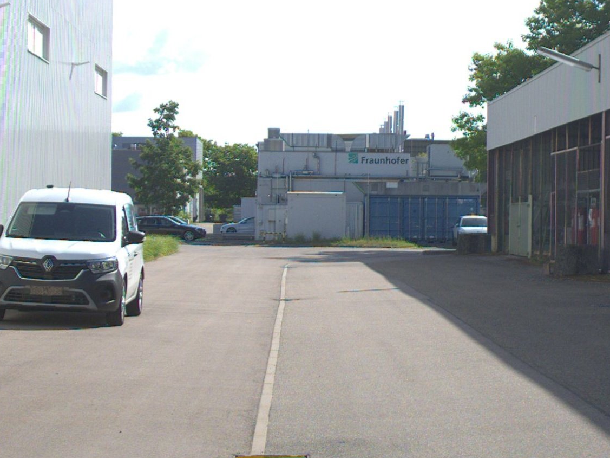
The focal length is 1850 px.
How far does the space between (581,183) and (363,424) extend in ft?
127

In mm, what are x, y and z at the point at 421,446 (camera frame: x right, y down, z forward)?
(793, 1464, 12593)

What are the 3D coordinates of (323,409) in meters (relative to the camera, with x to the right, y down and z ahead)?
(0.15, 1.45, 15.05)

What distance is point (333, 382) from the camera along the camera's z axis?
684 inches

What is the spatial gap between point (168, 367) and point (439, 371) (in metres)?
2.73

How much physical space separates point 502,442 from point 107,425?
299 centimetres

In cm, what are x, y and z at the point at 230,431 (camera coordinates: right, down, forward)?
(-54, 146, 1346)

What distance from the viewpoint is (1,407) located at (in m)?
14.4

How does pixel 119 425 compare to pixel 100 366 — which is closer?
pixel 119 425

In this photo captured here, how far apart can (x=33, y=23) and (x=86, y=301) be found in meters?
23.8

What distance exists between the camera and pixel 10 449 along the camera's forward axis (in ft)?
39.9

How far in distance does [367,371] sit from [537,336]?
4768 mm

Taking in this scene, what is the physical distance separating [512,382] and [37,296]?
8.88m

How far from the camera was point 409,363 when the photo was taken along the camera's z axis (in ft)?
62.7

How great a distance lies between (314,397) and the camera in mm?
16124

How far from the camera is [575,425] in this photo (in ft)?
43.7

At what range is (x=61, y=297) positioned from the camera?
77.8 feet

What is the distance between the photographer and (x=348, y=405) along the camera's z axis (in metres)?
15.3

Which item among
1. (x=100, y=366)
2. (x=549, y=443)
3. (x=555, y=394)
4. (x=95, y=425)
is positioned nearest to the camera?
(x=549, y=443)

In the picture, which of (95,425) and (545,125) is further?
(545,125)

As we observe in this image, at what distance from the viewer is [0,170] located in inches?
1652

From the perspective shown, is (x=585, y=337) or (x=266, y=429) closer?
(x=266, y=429)

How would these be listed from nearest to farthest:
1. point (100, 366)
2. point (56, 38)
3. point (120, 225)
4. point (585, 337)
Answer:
point (100, 366) < point (585, 337) < point (120, 225) < point (56, 38)
